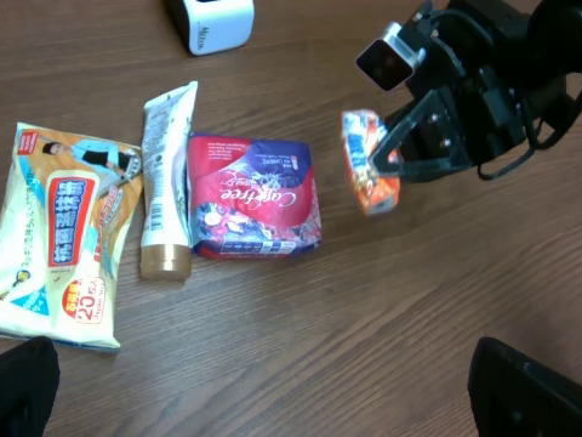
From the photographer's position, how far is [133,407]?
33.7cm

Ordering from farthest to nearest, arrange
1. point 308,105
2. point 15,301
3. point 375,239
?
1. point 308,105
2. point 375,239
3. point 15,301

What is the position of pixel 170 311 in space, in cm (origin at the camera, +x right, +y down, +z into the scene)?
(-11.9, 9.1, 37.7)

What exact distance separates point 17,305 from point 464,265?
0.50 meters

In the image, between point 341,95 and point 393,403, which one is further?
point 341,95

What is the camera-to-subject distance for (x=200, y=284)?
1.302 feet

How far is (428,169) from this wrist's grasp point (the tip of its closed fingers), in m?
0.25

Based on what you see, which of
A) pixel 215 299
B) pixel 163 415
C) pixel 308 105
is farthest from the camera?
pixel 308 105

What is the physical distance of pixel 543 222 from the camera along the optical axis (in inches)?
23.73

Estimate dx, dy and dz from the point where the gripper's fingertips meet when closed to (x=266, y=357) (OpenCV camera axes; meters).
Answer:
(-0.016, 0.106, 0.300)

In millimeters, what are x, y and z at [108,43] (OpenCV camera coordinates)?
(-223, -214, 462)

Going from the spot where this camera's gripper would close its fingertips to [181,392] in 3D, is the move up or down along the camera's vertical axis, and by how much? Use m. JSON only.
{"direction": "down", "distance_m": 0.127}

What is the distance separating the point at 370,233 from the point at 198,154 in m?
0.23

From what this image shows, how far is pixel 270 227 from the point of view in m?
0.39

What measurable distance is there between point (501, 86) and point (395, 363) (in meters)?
0.29

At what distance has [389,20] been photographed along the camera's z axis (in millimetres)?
657

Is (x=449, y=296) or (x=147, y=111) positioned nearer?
(x=147, y=111)

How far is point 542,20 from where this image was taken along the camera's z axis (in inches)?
11.79

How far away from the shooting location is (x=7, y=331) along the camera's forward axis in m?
0.30

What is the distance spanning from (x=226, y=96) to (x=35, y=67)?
0.718 ft

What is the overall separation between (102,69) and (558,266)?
2.156 ft

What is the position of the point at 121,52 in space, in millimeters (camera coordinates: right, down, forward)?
(-207, -202, 464)

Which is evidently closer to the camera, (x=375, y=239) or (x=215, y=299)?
(x=215, y=299)

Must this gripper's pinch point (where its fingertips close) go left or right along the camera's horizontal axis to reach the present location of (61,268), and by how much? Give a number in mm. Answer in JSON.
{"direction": "left", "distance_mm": 189}

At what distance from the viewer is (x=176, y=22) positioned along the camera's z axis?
1.663 ft

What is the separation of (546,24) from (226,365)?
0.38 meters

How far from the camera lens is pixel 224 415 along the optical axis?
0.36 metres
